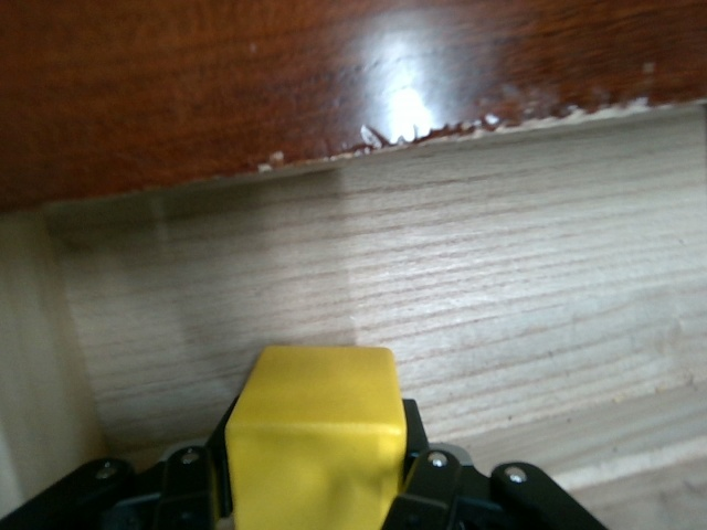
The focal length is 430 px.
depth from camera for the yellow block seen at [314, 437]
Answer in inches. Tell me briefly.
The range from the camera to the yellow block seen at [314, 437] is 4.6 inches.
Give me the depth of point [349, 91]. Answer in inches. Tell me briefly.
The camera sees point [349, 91] at a depth of 3.7 inches.
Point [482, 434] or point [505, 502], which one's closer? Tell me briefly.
Between point [505, 502] and point [482, 434], the one more in the foreground is point [505, 502].
